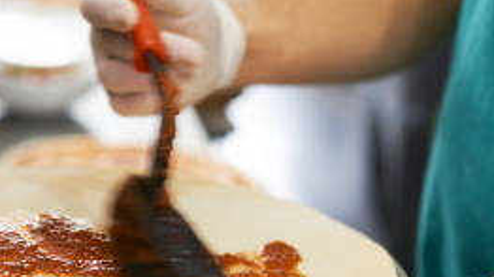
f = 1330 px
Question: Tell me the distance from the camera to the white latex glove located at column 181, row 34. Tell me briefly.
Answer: 922 millimeters or so.

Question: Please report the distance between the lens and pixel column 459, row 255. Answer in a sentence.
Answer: It's about 962 millimeters away.

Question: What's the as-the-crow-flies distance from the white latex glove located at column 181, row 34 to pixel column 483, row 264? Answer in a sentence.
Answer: I'd say 269 millimeters.

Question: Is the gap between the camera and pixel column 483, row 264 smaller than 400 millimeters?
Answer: No.

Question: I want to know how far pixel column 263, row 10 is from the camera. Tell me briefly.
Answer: About 1016 millimeters.

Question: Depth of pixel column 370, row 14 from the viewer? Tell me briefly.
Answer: 1046 millimeters from the camera.

